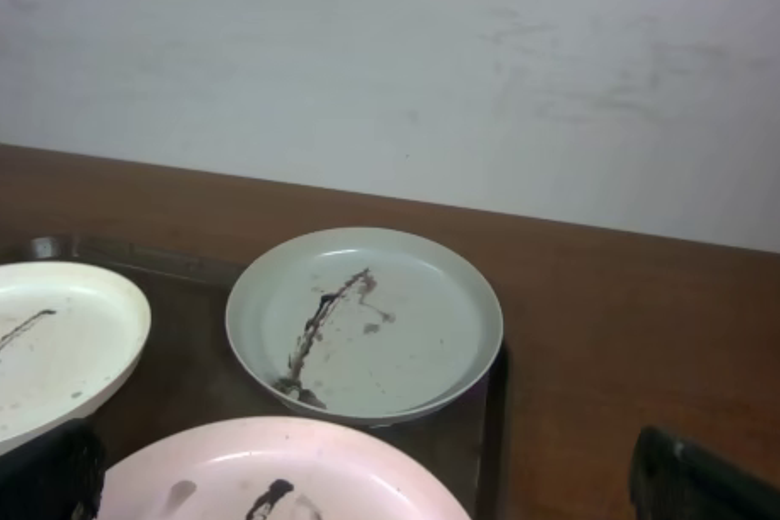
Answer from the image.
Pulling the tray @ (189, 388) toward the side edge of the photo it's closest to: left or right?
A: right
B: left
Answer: B: left
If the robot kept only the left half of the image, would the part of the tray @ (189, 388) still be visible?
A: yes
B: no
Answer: A: yes
